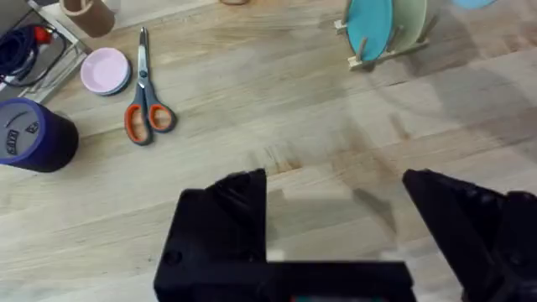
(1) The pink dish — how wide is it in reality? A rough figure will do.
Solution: ~8 cm
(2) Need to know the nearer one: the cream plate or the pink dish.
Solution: the cream plate
